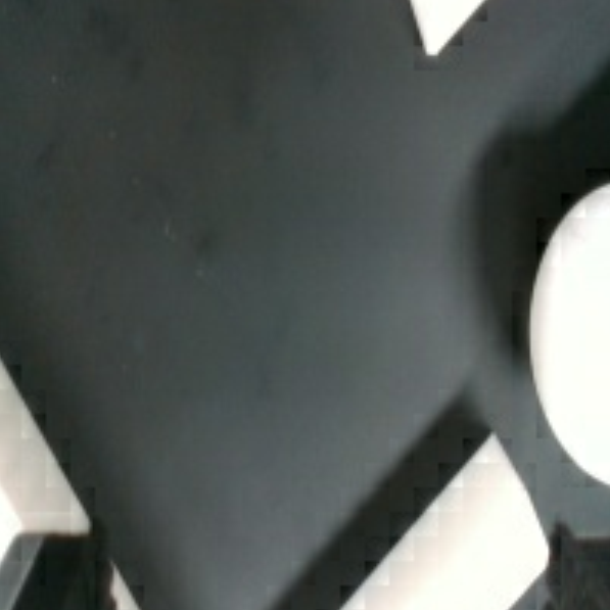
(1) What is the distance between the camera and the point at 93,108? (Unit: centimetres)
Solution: 18.2 cm.
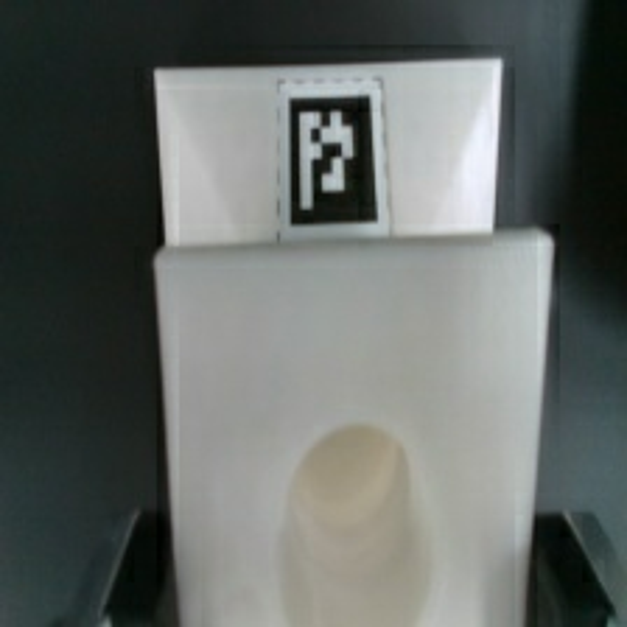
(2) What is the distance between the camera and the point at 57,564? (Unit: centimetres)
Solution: 14.2 cm.
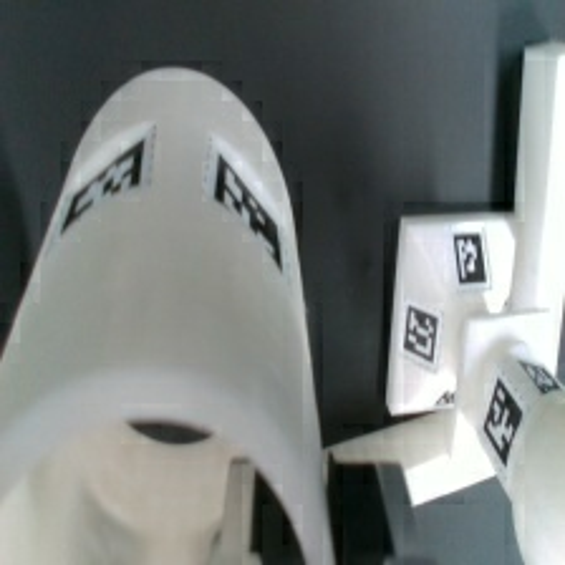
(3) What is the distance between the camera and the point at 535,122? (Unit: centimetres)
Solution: 26.0 cm.
